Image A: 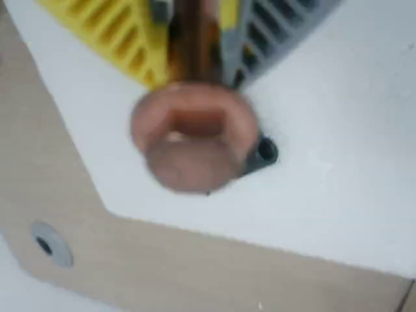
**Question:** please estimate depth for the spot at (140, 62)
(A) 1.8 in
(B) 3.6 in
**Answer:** B

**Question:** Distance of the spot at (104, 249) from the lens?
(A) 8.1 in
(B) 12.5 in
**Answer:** A

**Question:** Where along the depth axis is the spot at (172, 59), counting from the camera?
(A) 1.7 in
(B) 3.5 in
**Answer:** B

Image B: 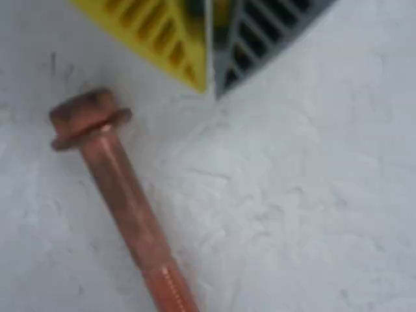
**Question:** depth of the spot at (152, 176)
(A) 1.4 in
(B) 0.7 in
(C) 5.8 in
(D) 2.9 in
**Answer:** C

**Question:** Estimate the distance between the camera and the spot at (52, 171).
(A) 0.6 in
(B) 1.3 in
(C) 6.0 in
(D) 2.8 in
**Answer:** C

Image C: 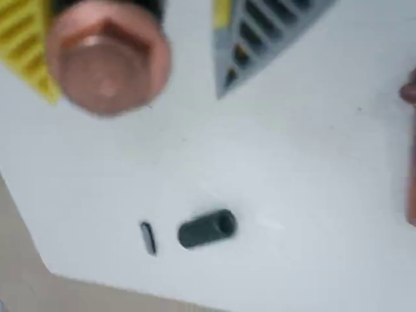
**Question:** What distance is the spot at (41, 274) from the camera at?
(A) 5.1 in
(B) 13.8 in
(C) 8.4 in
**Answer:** C

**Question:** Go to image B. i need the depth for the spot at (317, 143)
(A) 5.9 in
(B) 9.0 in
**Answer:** A

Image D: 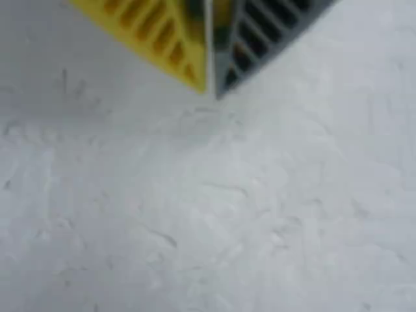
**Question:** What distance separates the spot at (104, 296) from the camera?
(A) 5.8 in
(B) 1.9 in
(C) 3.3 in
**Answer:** A

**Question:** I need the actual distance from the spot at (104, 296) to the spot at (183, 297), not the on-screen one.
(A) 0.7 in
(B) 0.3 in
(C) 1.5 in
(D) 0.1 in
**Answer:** C

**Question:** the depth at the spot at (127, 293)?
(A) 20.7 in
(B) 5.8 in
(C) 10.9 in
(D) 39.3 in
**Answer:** B

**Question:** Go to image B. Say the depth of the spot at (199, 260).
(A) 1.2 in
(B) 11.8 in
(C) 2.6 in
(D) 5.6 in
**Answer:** D

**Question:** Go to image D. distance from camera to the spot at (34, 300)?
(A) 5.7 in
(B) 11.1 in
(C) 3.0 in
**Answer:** A

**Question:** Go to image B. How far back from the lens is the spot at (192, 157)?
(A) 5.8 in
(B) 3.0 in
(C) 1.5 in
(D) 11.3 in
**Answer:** A

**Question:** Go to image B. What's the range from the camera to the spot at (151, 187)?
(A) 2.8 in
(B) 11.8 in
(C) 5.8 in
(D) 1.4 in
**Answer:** C

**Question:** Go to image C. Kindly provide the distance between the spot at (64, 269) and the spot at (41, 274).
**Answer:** 1.0 in

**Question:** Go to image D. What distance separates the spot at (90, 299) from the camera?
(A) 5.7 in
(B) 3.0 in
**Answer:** A

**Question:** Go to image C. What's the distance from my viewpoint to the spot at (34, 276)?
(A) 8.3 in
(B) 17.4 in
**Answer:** A

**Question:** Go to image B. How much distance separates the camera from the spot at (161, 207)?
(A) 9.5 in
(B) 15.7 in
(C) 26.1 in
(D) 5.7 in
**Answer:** D

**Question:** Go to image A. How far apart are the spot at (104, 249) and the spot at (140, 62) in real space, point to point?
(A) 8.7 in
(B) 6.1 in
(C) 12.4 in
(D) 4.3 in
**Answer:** B

